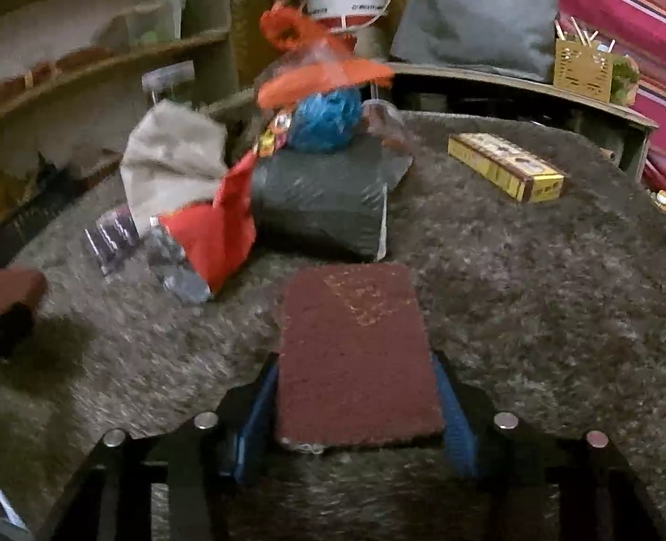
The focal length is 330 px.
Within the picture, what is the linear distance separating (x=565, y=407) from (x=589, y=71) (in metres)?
0.820

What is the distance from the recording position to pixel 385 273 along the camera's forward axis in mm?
145

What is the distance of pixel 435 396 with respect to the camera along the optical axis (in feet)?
0.322

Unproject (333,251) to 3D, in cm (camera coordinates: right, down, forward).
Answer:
(0.0, -1.1, 17.9)

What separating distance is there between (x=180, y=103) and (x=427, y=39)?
32.54 inches

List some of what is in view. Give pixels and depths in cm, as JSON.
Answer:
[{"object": "tabletop", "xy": [565, 295], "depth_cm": 14.2}]

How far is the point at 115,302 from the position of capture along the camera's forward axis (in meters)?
0.178

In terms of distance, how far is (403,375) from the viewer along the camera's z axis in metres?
0.105

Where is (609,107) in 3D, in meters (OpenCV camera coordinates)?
(0.618, -0.375, 0.470)

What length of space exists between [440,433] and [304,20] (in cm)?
23.1

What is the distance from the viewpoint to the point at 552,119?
0.649m

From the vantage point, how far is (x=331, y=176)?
17.2 cm

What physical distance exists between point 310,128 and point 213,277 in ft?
0.318

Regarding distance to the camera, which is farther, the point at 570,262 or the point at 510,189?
the point at 510,189

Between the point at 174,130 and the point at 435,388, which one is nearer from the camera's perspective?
the point at 435,388

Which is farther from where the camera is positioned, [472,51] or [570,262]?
[472,51]

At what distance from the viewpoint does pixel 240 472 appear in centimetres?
6.4

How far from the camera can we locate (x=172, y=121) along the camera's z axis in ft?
0.645
